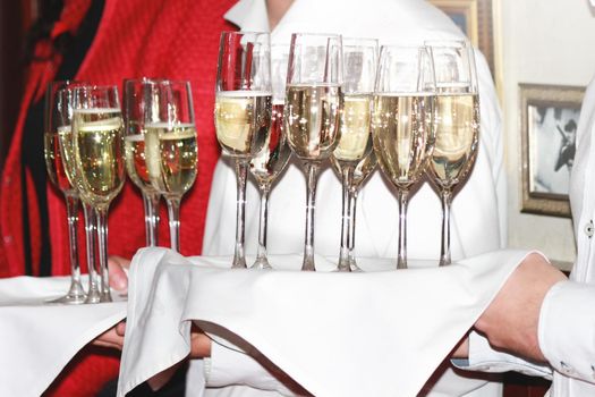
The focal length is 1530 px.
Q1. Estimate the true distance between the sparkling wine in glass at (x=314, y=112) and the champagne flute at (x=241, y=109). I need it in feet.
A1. 0.3

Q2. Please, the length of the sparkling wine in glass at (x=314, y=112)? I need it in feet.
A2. 0.7

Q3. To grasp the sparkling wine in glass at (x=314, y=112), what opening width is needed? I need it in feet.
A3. 0.2

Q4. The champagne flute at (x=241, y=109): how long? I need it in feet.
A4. 0.8

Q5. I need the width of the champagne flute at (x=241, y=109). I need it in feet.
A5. 0.2

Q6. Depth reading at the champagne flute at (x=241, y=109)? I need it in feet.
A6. 5.0

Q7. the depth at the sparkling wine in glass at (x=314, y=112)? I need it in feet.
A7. 4.8

